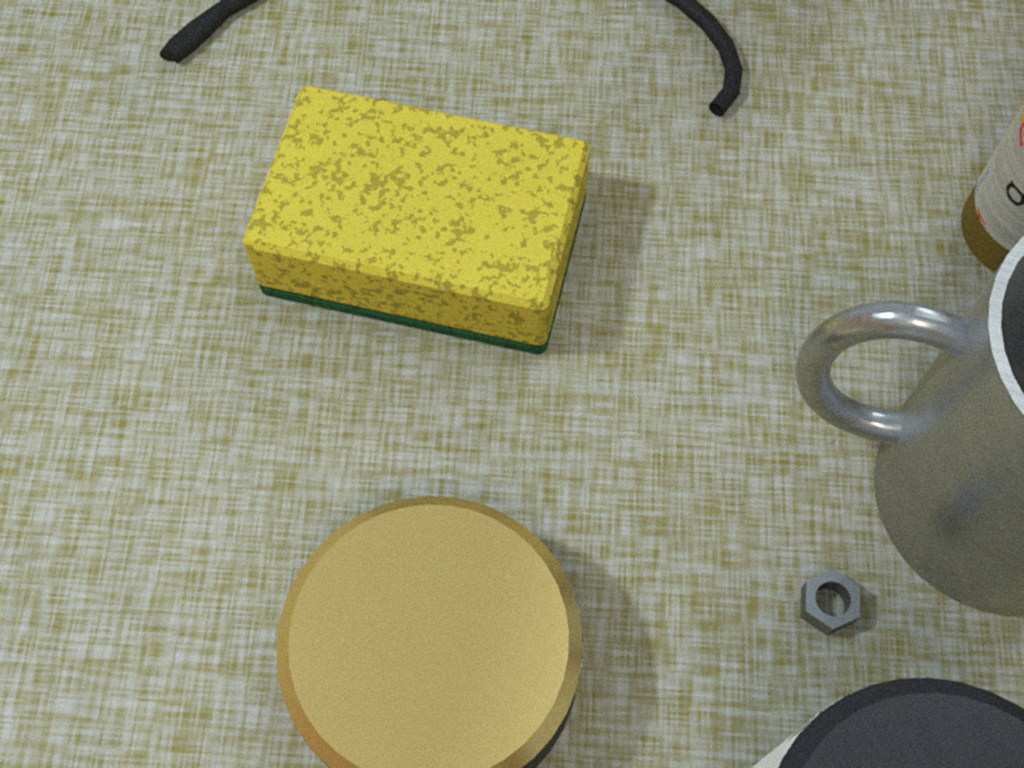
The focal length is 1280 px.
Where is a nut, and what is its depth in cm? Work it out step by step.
Position in the image: (840, 588)
Edge pixels: (804, 585), (856, 620)
Apparent size = √((856 − 804)² + (620 − 585)²) = 63 px
Actual size ≈ 1.8 cm
Depth = focal length × actual size / apparent size = 1280 × 1.8 / 63 = 36.6 cm
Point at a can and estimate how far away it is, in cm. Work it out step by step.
Position in the image: (430, 641)
Edge pixels: (278, 632), (581, 632)
Apparent size = 581 − 278 = 303 px
Actual size ≈ 8.4 cm
Depth = focal length × actual size / apparent size = 1280 × 8.4 / 303 = 35.5 cm
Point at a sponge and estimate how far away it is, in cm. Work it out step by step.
Position in the image: (419, 218)
Edge pixels: (264, 183), (571, 249)
Apparent size = √((571 − 264)² + (249 − 183)²) = 314 px
Actual size ≈ 10.1 cm
Depth = focal length × actual size / apparent size = 1280 × 10.1 / 314 = 41.2 cm
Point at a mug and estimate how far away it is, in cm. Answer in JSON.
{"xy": [944, 436], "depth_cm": 34.0}
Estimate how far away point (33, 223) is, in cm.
44.6
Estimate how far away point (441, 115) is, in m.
0.422
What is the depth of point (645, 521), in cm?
40.0
